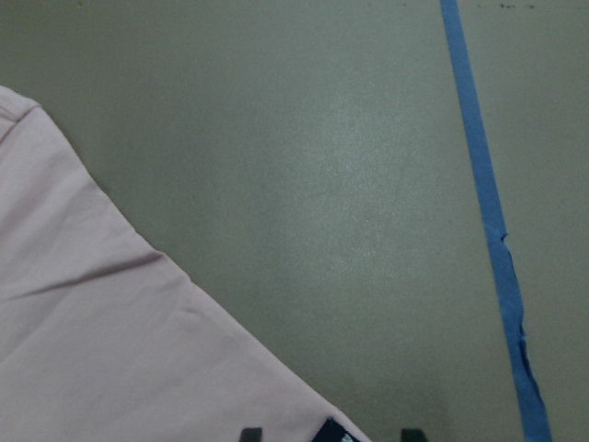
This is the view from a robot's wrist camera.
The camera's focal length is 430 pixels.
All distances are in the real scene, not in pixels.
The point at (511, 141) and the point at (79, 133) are 21.2 cm apart.
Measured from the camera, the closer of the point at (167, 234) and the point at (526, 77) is the point at (167, 234).
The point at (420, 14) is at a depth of 24.6 cm.
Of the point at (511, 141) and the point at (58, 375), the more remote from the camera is the point at (511, 141).
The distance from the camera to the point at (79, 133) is 20.6 cm.
